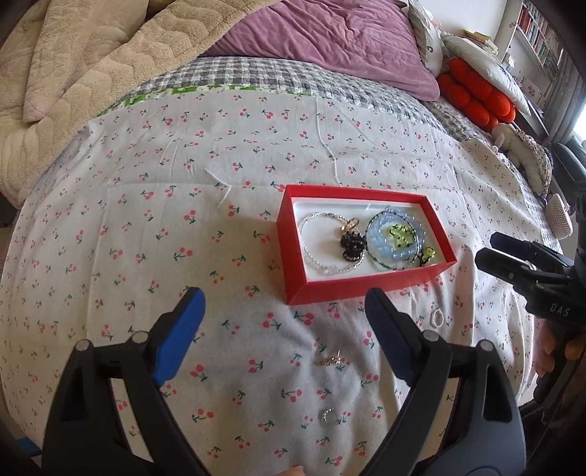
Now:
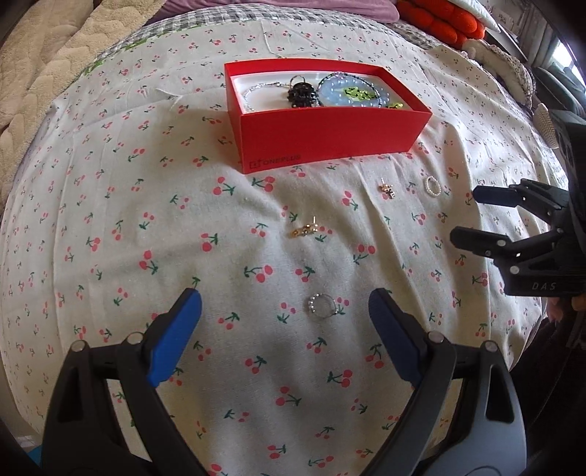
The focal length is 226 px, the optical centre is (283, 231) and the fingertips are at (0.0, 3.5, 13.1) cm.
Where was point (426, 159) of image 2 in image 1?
[439, 291]
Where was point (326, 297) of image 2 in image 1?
[336, 411]
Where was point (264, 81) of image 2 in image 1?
[320, 209]
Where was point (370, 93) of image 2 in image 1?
[410, 231]
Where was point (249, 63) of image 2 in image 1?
[310, 187]
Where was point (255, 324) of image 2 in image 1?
[285, 430]
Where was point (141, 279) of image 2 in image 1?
[189, 383]
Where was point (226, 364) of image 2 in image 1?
[261, 453]
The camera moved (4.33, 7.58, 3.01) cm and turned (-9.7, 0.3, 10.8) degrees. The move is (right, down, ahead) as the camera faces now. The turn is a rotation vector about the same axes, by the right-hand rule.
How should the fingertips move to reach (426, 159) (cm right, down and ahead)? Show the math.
In image 1: (439, 291)
Lens distortion: too large to triangulate
Depth ~ 19.8 cm
Right of the camera ~ 15.3 cm
Down from the camera ~ -7.6 cm
Offset = (right, down, depth) - fingertips = (15.3, -7.6, 19.8) - (0.0, 3.5, 13.1) = (15.3, -11.1, 6.7) cm
Between the fingers? no
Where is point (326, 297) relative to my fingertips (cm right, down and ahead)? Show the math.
In image 1: (336, 411)
Lens distortion: too large to triangulate
Depth ~ 13.9 cm
Right of the camera ~ 2.8 cm
Down from the camera ~ 4.2 cm
Offset = (right, down, depth) - fingertips = (2.8, 4.2, 13.9) - (0.0, 3.5, 13.1) = (2.8, 0.7, 0.8) cm
Between the fingers? maybe
